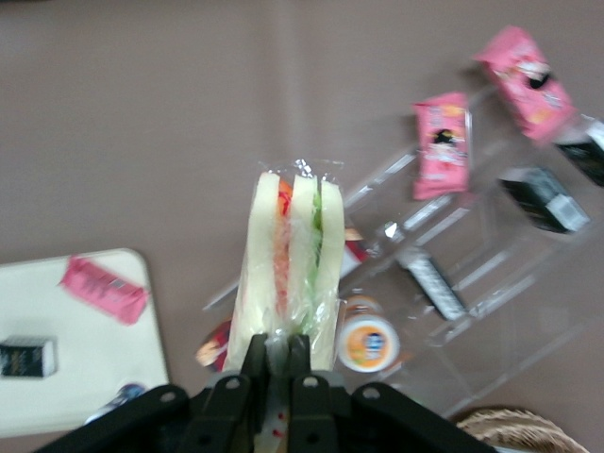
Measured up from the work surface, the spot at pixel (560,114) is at 0.063 meters.
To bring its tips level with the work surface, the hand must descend 0.367 meters.
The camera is 0.515 meters above the work surface.
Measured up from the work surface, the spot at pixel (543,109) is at 0.064 meters.
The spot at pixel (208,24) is 0.000 meters above the work surface.
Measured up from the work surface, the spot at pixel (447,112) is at 0.069 meters.
